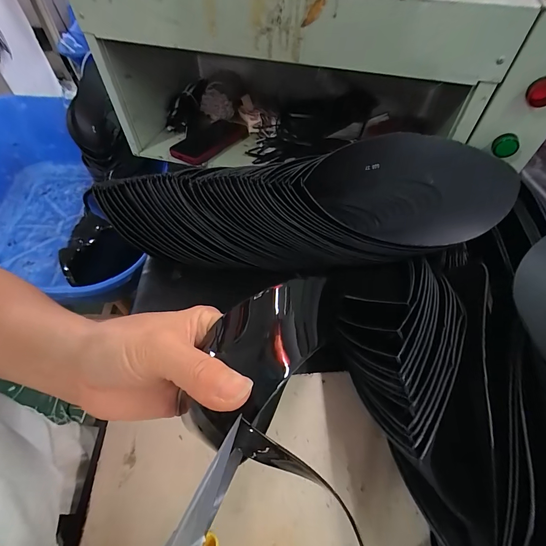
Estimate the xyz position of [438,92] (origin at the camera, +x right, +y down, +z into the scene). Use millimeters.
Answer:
(336, -367, 620)

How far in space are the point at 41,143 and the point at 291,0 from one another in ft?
2.736

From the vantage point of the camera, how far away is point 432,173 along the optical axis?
14.41 inches

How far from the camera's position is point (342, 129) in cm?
65.1

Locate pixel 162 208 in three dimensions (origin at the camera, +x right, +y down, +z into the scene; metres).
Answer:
(-0.143, -0.084, 0.395)

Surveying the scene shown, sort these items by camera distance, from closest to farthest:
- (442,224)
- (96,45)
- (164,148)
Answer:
(442,224) < (96,45) < (164,148)

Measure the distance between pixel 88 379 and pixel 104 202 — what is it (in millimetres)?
318

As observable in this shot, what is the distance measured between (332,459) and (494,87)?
470 mm

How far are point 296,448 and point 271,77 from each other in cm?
70.9

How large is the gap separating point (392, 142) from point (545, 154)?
14.85 inches

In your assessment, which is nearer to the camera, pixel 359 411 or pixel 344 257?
pixel 359 411

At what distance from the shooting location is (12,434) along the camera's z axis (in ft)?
0.776

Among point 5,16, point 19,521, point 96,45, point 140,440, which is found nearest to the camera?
point 19,521

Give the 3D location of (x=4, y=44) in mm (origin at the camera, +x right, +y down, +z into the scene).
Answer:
(-1518, -1292, 1719)

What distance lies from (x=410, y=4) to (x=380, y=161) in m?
0.173

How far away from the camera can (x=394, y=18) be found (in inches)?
14.50

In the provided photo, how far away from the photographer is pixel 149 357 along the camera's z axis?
15.6 cm

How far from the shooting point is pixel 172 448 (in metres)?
0.296

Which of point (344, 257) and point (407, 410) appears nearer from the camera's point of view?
point (407, 410)

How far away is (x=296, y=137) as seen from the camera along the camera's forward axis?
0.627 m

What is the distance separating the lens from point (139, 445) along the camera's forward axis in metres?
0.294

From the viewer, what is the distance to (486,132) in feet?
1.358

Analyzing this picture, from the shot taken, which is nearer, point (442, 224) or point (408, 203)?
point (442, 224)
